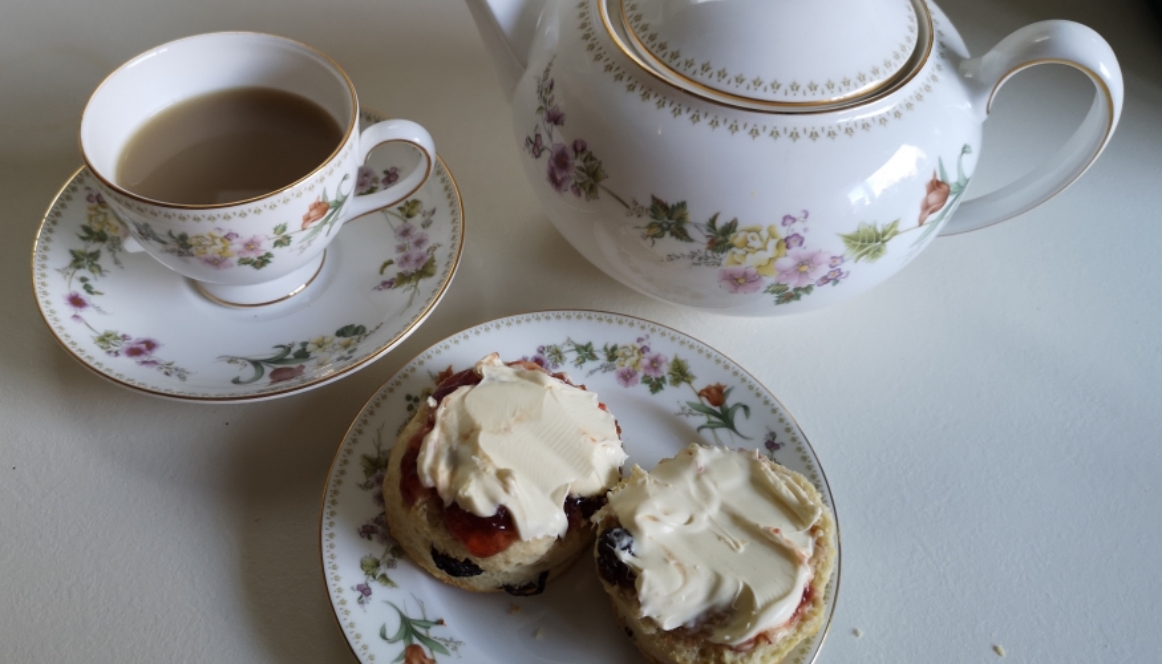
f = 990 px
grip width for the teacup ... 8.7 centimeters
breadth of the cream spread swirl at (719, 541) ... 5.6 centimeters
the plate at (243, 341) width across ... 14.0 centimeters
